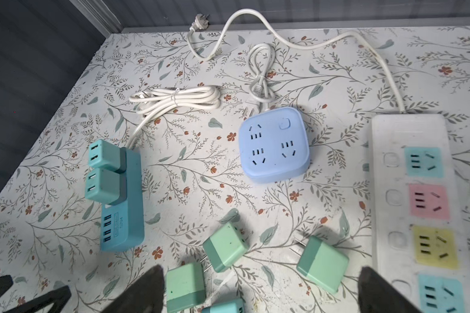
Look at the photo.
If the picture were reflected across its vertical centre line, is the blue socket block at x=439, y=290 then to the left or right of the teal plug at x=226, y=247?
left

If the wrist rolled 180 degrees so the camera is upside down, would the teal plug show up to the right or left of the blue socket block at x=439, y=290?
right

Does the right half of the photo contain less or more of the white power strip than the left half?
more

